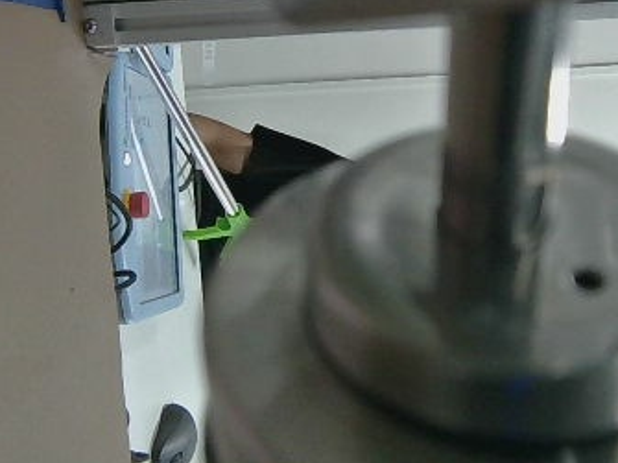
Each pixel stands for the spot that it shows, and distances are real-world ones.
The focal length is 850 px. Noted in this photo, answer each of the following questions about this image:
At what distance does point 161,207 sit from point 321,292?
36.72 inches

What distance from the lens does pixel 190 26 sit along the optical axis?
0.581 m

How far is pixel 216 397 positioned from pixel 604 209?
2.62 inches

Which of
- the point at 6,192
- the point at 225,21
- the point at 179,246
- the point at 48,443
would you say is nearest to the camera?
the point at 6,192

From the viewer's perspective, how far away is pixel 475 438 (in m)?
0.116

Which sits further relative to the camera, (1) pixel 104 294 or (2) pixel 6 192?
(1) pixel 104 294

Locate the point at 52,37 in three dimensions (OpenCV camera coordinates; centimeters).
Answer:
(-16.2, -12.3, 54.6)

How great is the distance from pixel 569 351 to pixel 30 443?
0.451 metres

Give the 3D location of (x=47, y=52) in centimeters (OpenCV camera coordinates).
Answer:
(-16.4, -11.2, 54.1)

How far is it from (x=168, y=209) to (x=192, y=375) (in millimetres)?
311

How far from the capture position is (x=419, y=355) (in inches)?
4.55

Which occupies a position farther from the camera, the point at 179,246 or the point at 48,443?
the point at 179,246

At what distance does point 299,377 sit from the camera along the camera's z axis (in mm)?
127

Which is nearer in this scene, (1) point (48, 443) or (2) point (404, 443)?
(2) point (404, 443)

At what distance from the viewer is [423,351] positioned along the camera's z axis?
4.54 inches

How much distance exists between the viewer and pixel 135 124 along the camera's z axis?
0.969 metres

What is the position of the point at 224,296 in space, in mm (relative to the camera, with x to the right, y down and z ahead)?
(-14, 10, 140)

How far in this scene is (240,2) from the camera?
57.3 centimetres

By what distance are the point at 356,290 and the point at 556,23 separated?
47mm

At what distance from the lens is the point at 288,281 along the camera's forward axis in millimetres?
140

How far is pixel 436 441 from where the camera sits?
11.8 cm

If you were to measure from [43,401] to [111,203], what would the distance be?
1.232 ft

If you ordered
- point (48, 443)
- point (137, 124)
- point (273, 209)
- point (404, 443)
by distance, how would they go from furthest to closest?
point (137, 124), point (48, 443), point (273, 209), point (404, 443)
